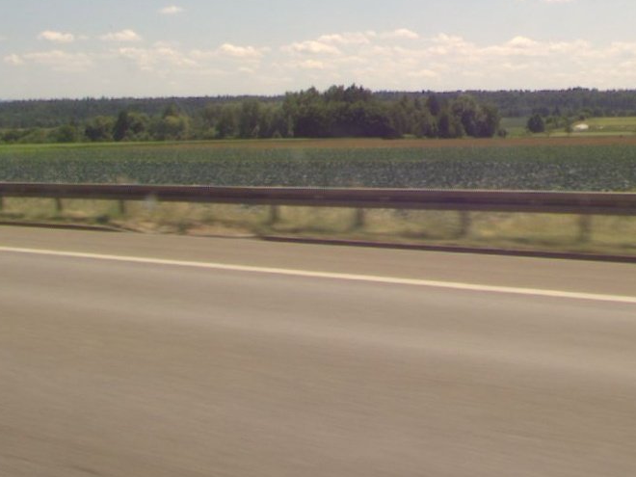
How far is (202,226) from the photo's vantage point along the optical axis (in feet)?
59.6

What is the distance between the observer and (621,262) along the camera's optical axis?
12.0 metres

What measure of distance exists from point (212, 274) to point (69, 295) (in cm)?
201

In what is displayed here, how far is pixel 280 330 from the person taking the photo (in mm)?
8250

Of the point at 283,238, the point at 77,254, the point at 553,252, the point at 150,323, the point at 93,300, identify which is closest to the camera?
the point at 150,323

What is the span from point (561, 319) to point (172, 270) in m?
5.83

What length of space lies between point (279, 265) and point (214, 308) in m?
3.34

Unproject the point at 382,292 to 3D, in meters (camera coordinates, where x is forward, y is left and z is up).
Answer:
(10.27, -0.71, -0.55)

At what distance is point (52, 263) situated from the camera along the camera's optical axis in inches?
527

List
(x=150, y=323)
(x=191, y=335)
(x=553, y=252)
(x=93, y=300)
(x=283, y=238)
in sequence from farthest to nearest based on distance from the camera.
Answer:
(x=283, y=238) > (x=553, y=252) > (x=93, y=300) > (x=150, y=323) > (x=191, y=335)

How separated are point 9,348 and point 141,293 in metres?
3.20

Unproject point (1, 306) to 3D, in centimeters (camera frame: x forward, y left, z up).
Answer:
(635, 196, -40)

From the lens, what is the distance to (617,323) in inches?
316

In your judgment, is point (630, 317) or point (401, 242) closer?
point (630, 317)

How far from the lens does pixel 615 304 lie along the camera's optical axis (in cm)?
883

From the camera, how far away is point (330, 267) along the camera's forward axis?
40.6ft

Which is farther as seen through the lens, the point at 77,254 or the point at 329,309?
the point at 77,254

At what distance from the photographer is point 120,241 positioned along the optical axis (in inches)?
642

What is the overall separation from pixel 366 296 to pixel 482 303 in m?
1.23

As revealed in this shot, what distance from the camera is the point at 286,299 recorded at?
9.86 m

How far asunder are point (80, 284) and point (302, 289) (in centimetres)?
258

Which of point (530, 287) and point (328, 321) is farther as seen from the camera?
point (530, 287)

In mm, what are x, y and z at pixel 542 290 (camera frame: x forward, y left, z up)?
(10004, -2413, -541)
